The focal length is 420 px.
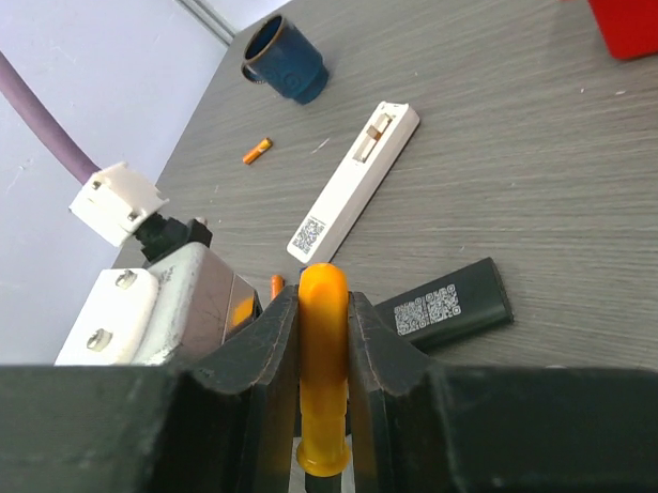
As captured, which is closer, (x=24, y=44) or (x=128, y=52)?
(x=24, y=44)

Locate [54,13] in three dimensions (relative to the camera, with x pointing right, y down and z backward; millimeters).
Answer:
(-437, -371, -663)

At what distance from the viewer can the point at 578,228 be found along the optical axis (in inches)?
8.51

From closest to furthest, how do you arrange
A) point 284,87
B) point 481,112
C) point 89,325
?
point 89,325 < point 481,112 < point 284,87

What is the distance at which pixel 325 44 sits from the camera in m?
0.523

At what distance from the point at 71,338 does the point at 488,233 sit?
218mm

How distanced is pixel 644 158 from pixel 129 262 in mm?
643

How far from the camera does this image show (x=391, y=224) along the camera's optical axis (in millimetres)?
307

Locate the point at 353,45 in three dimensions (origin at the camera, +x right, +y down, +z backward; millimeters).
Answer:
(28, -227, -471)

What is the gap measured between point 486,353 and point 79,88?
0.756m

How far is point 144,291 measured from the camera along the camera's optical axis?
104mm

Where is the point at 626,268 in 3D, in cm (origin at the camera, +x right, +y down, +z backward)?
(13.9, 1.0, -19.3)

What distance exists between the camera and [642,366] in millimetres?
173

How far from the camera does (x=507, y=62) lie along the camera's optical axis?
0.303 meters

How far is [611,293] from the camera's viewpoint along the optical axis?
19.2 centimetres

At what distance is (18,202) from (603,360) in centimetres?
76.6

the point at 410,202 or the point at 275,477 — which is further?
the point at 410,202

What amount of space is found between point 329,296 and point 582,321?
0.141 meters

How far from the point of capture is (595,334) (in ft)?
0.621

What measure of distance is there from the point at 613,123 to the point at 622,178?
3.7cm

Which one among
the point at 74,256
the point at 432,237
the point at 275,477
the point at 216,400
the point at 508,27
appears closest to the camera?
the point at 216,400

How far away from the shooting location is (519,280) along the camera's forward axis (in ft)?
0.737

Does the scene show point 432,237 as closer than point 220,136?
Yes
